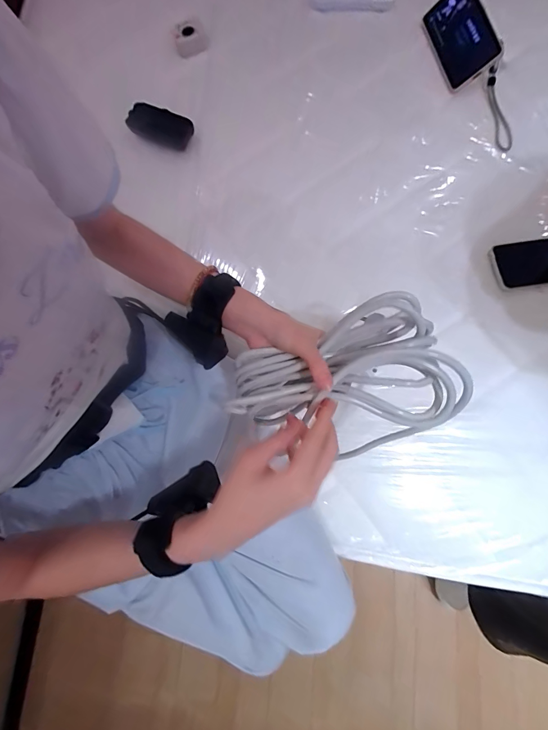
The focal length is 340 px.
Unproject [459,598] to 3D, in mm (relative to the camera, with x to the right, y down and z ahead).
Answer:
(439, 554, 816)

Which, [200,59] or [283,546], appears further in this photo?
[200,59]

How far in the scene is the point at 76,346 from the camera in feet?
0.886

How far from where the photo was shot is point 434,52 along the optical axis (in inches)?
24.68

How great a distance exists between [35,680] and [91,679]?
155 mm

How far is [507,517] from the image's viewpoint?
18.27 inches

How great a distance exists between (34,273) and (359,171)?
53.0 cm

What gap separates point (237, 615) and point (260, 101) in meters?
0.870

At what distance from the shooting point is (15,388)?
23.6cm

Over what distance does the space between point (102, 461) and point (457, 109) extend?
779 mm

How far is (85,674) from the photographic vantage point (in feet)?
2.964

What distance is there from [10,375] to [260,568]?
36.8 centimetres

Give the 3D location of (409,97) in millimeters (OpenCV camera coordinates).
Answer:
(230, -454, 584)

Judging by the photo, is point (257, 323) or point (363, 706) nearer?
point (257, 323)

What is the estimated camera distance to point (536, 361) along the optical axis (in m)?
0.493

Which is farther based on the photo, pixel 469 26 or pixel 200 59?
pixel 200 59

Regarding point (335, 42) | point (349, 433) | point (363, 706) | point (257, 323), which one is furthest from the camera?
point (363, 706)

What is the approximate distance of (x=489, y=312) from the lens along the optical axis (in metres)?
0.510

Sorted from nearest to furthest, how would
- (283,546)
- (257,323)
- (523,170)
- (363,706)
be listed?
(257,323) → (283,546) → (523,170) → (363,706)

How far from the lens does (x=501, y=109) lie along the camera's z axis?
1.966 feet

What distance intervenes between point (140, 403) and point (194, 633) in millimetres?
351

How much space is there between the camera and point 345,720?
2.890ft

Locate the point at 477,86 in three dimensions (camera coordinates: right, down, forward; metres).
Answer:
(0.352, -0.482, 0.597)
